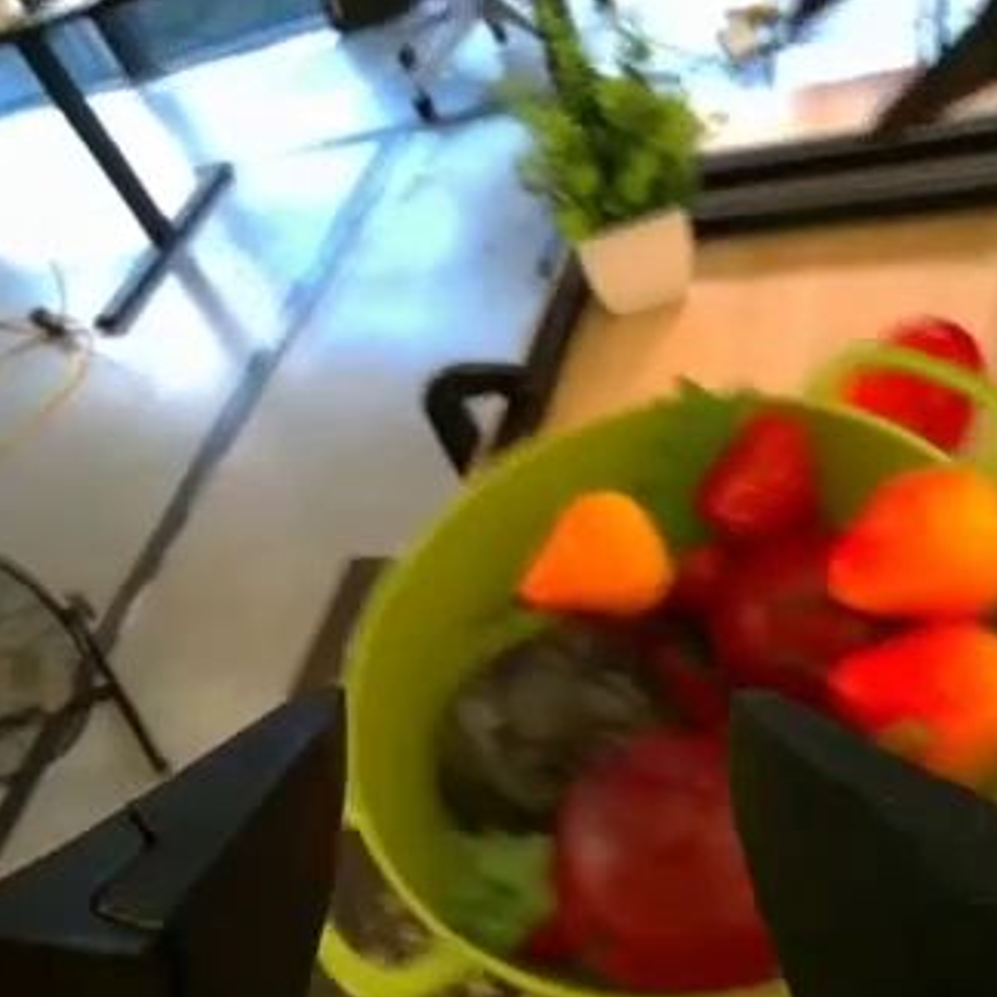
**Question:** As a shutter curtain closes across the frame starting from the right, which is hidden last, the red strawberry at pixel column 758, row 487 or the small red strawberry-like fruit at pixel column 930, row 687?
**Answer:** the red strawberry

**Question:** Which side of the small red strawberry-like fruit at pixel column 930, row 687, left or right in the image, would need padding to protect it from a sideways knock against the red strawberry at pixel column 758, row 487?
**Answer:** left

